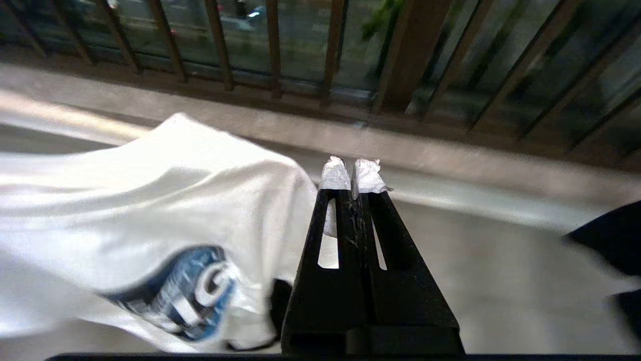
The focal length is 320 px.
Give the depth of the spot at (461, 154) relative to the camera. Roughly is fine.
77 cm.
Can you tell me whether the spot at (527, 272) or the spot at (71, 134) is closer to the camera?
The spot at (527, 272).
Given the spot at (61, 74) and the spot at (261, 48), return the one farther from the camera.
The spot at (61, 74).
